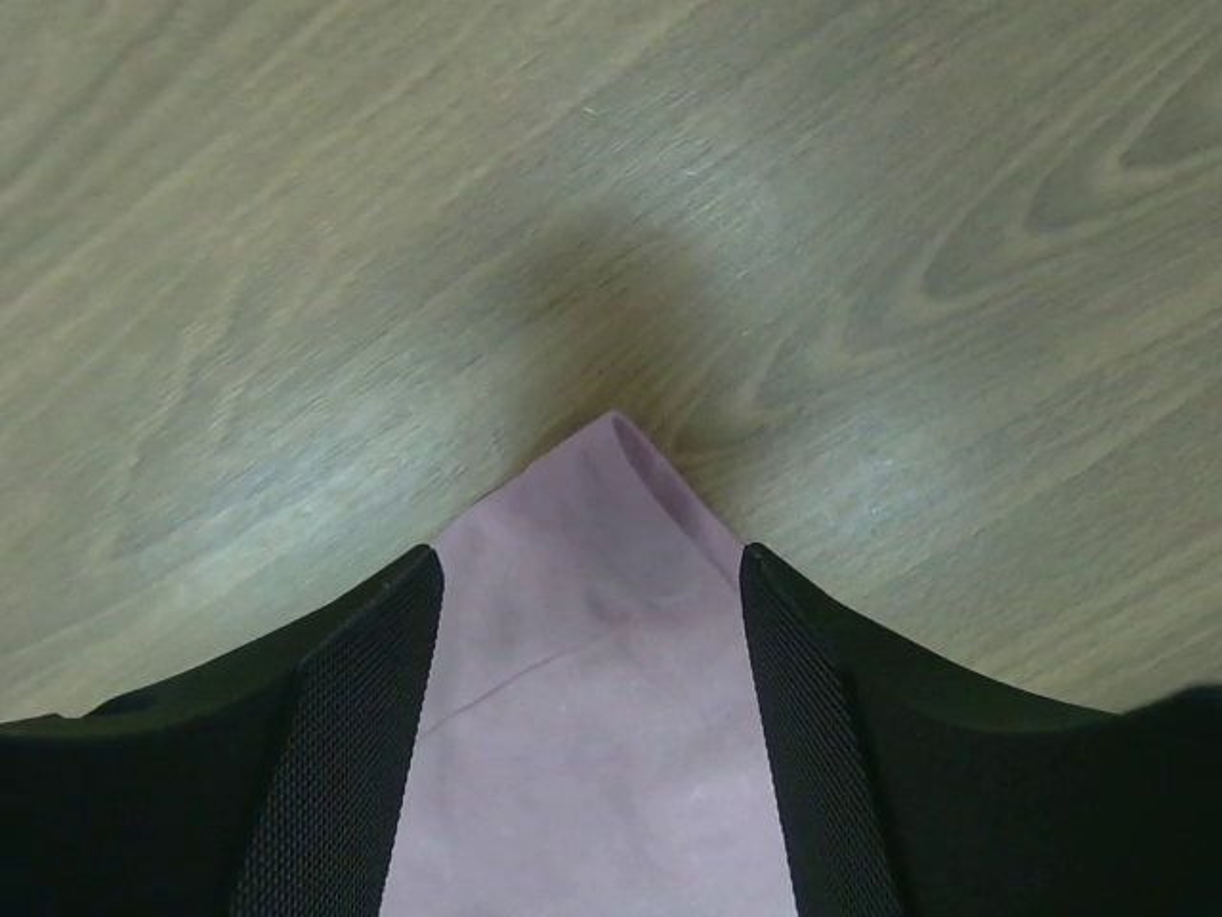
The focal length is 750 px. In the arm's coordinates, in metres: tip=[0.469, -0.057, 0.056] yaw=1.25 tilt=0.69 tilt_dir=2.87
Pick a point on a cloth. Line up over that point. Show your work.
Cloth: at (587, 782)
Spot straight below the gripper: (597, 516)
Gap right in the picture ~ -0.004 m
Gap up in the picture ~ -0.074 m
Picture right, in the arm's axes = (cos(yaw), sin(yaw)) = (cos(1.25), sin(1.25)) = (0.315, 0.949)
Picture up, in the arm's axes = (-sin(yaw), cos(yaw)) = (-0.949, 0.315)
Move = gap right * picture right + gap up * picture up = -0.004 * (0.315, 0.949) + (-0.074) * (-0.949, 0.315) = (0.069, -0.027) m
Goal = tip + move = (0.469, -0.057) + (0.069, -0.027) = (0.538, -0.084) m
Distance to move = sqrt(0.069**2 + (-0.027)**2) = 0.074 m
Already lined up (within 0.02 m)? 0.074 >= 0.02, so no
